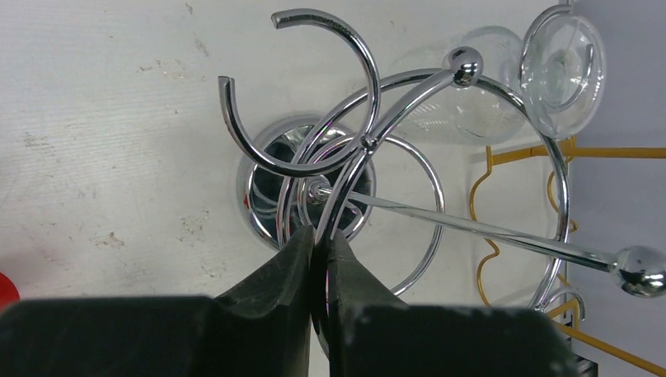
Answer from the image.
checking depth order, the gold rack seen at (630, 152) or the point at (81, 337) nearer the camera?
the point at (81, 337)
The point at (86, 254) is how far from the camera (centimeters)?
30.6 centimeters
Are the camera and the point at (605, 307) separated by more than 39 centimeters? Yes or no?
yes
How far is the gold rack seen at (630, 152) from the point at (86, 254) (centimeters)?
51.5 centimeters
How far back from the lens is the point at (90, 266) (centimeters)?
30.8 centimeters
